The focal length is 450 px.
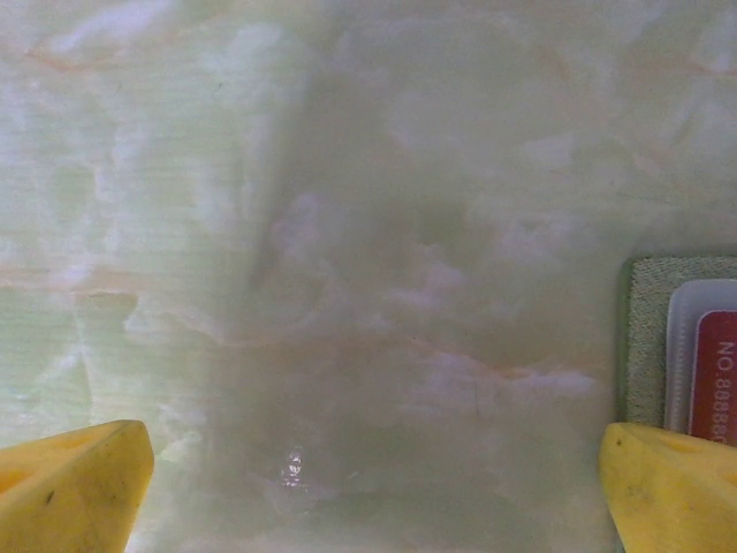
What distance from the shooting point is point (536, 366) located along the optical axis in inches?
3.79

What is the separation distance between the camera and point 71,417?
10.8 centimetres

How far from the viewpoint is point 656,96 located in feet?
0.298

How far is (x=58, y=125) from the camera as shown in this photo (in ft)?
0.339

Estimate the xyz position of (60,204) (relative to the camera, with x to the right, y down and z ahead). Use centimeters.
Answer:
(-7.2, -1.7, 10.5)

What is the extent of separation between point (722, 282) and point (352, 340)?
77 mm

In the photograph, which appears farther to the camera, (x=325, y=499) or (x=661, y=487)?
(x=325, y=499)

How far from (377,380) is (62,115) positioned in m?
0.094

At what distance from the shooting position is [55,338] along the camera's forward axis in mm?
107

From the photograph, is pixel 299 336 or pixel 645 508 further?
pixel 299 336

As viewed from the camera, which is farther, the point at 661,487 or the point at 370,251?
the point at 370,251

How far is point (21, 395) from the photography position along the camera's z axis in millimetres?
109

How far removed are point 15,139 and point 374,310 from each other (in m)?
0.093

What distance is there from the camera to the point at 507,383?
0.319 ft

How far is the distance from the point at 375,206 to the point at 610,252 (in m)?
0.050

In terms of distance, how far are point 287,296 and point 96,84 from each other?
0.065m

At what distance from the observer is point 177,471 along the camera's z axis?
106 mm

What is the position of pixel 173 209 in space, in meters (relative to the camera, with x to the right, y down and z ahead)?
(-0.044, -0.015, 0.102)

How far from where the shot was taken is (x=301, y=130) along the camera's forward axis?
0.322 ft

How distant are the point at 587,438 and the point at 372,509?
50 mm

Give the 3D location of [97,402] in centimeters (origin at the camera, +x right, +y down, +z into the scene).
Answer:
(-6.5, 3.0, 10.7)
